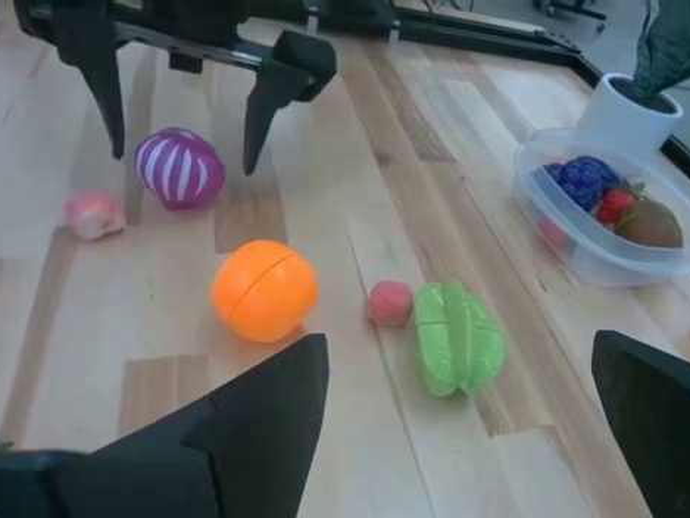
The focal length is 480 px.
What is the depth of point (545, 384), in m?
0.293
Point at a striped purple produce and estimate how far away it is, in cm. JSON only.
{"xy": [178, 167], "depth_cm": 28.7}
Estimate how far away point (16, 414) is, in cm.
20.4
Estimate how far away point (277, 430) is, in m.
0.077
